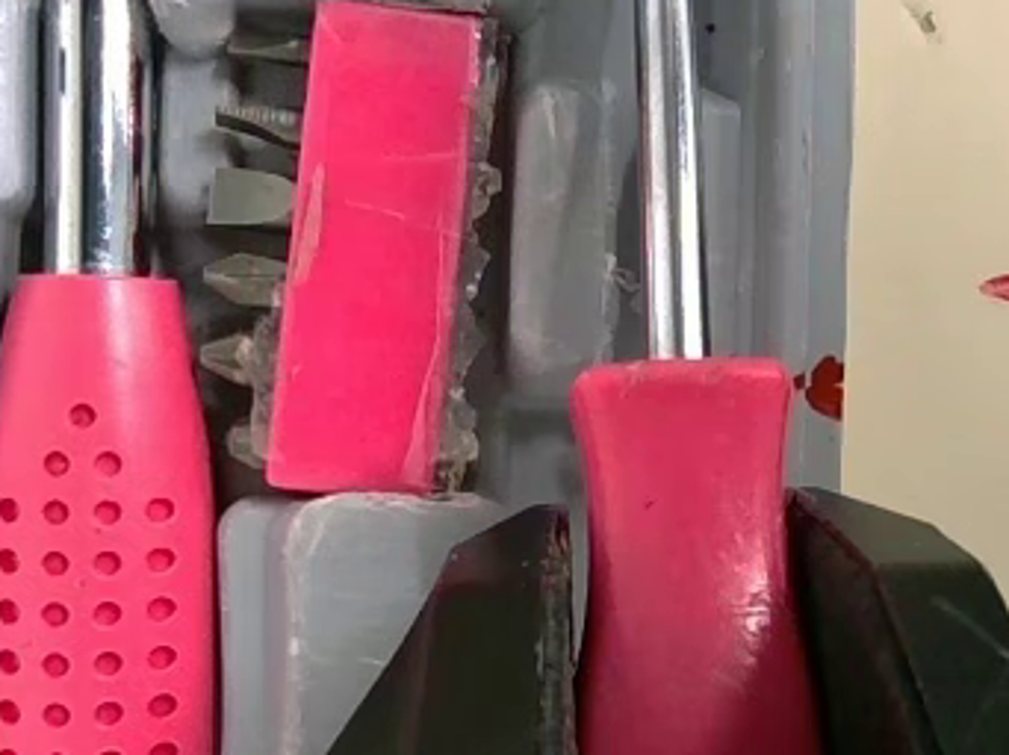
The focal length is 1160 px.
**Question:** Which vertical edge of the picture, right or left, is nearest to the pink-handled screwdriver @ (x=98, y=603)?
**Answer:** Left.

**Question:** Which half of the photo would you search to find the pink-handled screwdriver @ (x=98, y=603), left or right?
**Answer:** Left.

